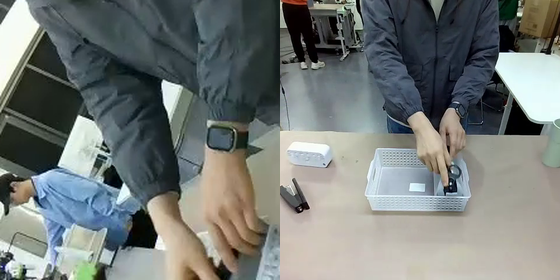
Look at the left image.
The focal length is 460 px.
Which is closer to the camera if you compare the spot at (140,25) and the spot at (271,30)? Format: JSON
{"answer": "spot at (271,30)"}
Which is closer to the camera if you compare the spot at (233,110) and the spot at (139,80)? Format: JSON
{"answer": "spot at (233,110)"}
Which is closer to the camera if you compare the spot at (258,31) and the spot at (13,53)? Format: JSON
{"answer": "spot at (258,31)"}
